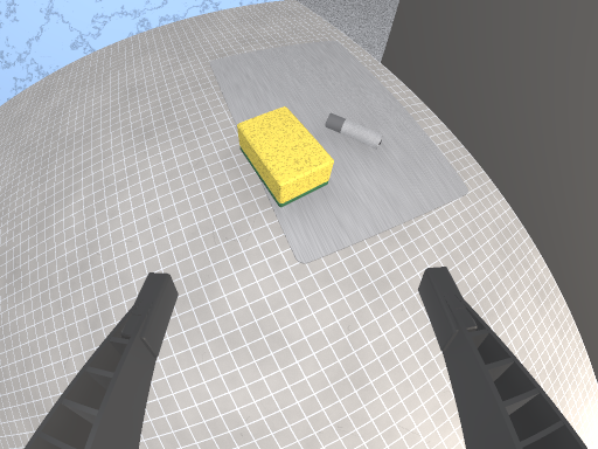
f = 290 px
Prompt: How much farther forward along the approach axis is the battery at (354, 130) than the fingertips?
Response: It's 23.1cm.

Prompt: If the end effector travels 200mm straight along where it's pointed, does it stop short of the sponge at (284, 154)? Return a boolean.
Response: False

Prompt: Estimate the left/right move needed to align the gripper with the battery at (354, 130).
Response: 6.6cm to the right or so.

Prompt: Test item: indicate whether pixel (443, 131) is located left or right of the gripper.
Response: Confirmed: right.

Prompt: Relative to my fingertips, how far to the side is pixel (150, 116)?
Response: Best guess: 18.8cm to the left.

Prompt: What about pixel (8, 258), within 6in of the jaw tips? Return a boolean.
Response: False

